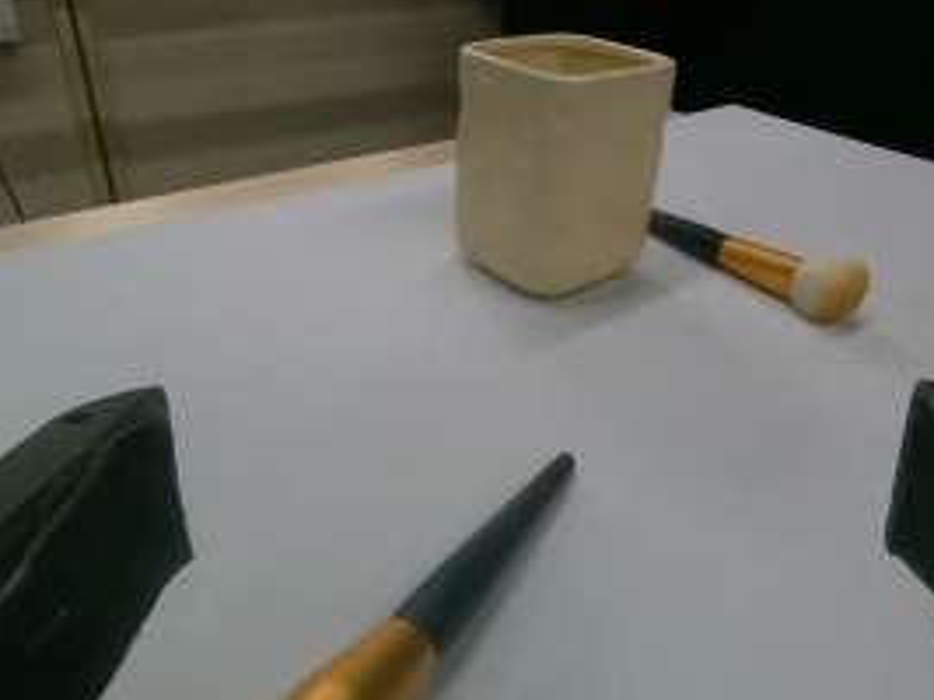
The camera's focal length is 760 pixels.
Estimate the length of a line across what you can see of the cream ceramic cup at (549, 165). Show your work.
True span ≈ 9.7 cm
Opposite edges: (456, 162), (655, 169)
Span in the image = sqrt((655 - 456)^2 + (169 - 162)^2) = 199 px
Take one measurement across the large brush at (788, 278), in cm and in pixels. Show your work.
True span ≈ 9.8 cm
Opposite edges: (686, 253), (862, 297)
Span in the image = sqrt((862 - 686)^2 + (297 - 253)^2) = 181 px
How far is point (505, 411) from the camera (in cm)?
30.1
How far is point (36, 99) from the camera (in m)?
1.323
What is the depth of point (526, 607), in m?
0.220
